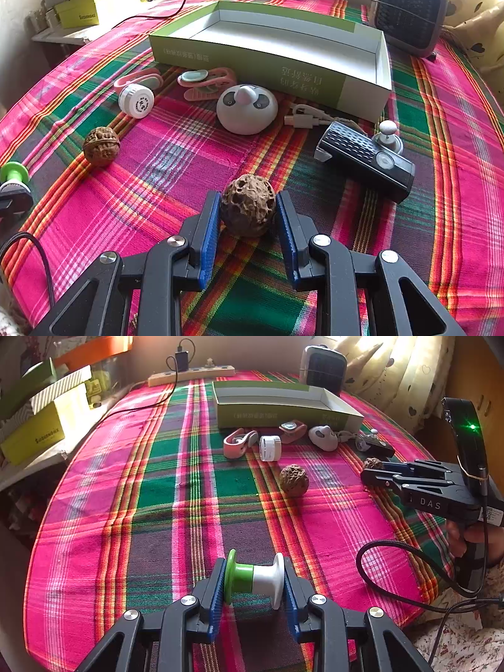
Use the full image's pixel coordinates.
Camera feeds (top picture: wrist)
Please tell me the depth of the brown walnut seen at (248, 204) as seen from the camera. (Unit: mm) Roughly 103 mm.
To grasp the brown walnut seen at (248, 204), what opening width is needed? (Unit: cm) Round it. About 3 cm.
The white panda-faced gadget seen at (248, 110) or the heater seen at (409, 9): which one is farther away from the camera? The heater is farther.
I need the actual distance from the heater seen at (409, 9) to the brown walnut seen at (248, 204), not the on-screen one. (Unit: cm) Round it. Approximately 34 cm.
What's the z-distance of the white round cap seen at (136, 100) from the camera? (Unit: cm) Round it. The white round cap seen at (136, 100) sits about 17 cm away.
